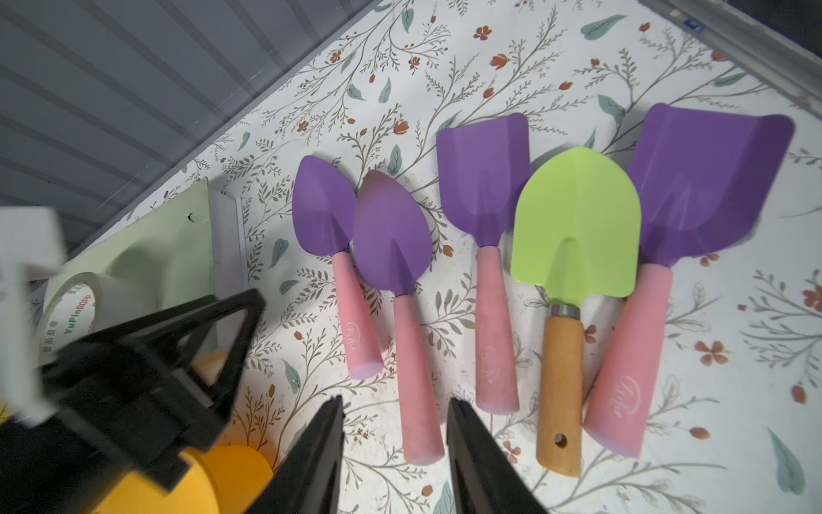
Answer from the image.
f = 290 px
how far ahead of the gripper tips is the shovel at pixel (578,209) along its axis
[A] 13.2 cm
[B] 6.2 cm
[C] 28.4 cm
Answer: A
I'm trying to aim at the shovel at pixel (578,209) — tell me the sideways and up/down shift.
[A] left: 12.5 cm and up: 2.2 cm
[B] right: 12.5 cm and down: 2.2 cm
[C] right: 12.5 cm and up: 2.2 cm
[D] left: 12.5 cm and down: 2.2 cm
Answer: C
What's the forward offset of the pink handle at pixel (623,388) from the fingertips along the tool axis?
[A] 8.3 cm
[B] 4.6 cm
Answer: B
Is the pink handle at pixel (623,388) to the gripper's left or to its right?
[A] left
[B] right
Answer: B
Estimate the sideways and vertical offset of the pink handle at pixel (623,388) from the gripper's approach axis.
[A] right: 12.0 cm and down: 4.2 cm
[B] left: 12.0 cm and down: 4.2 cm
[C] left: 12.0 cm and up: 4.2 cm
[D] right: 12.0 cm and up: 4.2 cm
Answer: A
